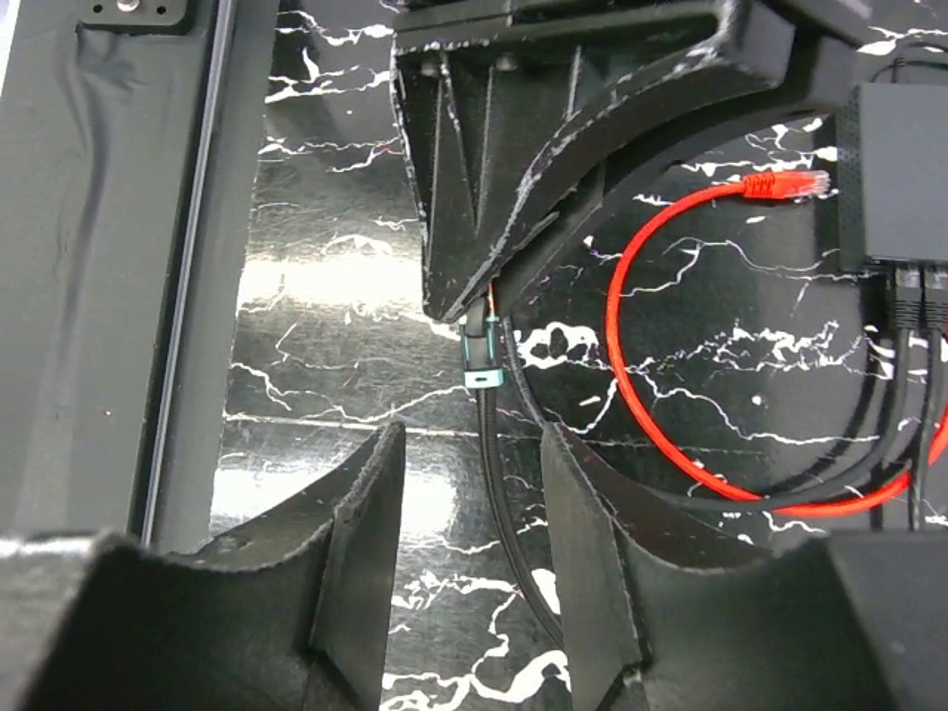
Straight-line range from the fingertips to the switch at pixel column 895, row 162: 11.7 in.
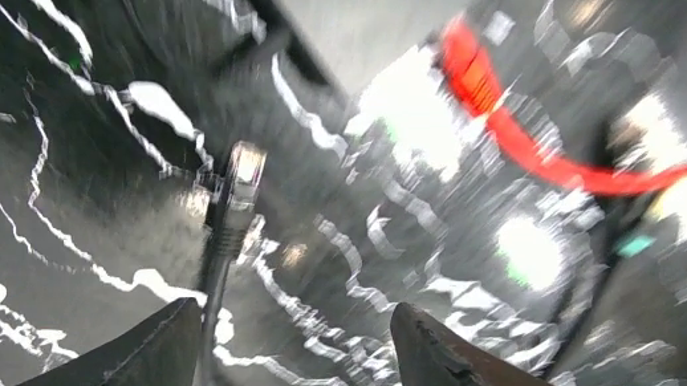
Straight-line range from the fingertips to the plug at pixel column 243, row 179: 2.9 in.
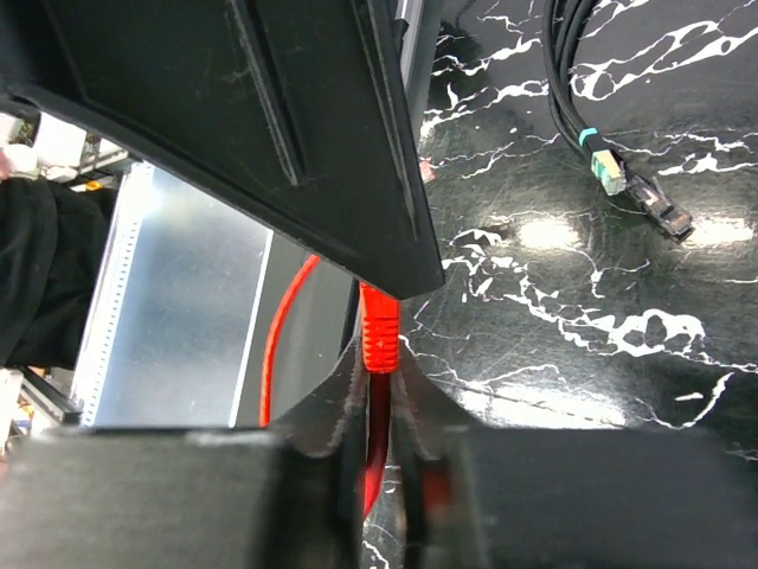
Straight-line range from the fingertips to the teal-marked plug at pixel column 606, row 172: 6.6 in.
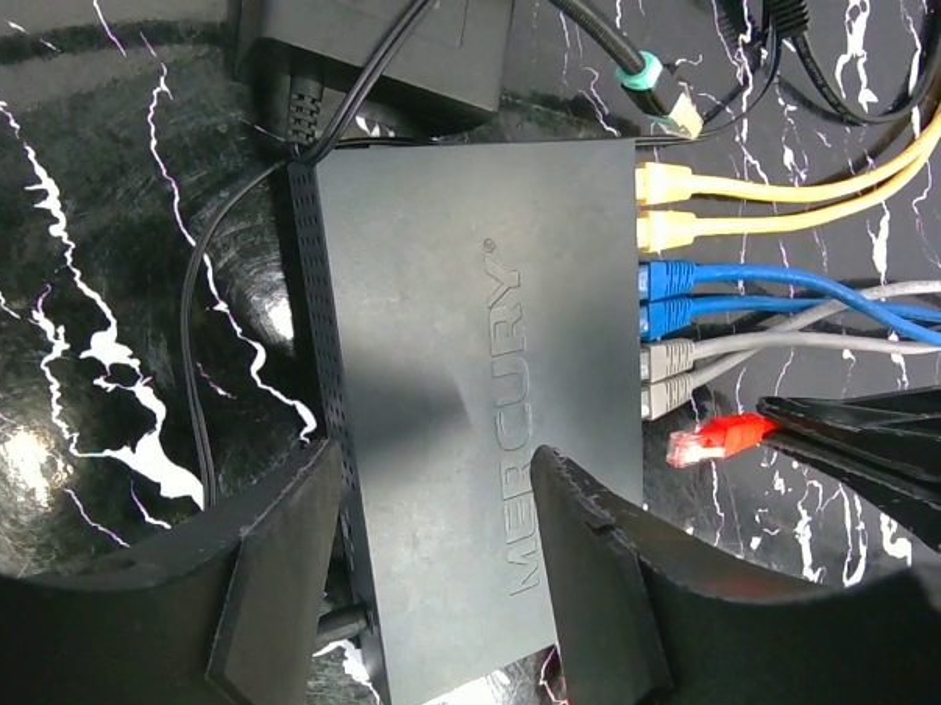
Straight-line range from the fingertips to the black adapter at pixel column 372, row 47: 3.7 in.
